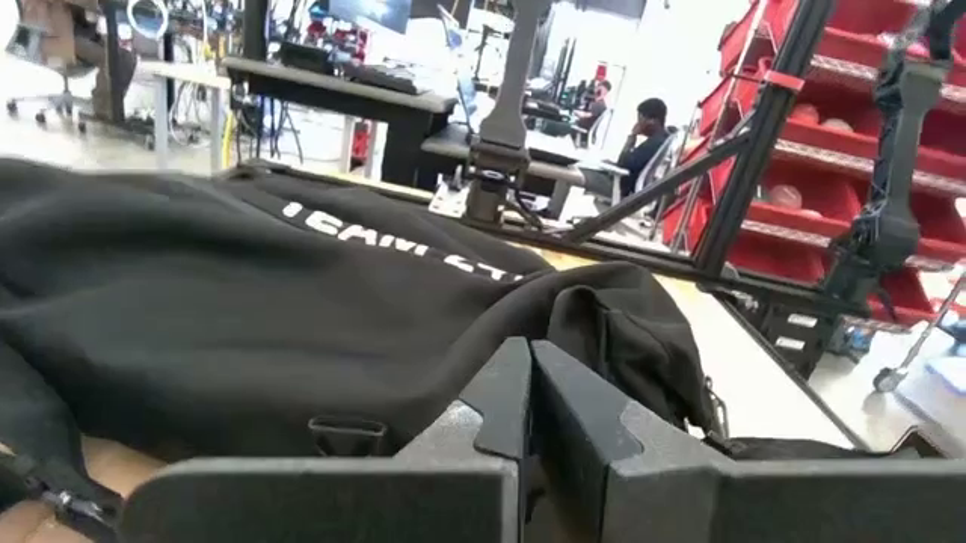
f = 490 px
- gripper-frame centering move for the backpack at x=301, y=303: Left: 12.3cm / down: 6.1cm.
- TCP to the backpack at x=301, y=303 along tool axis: 17.4cm.
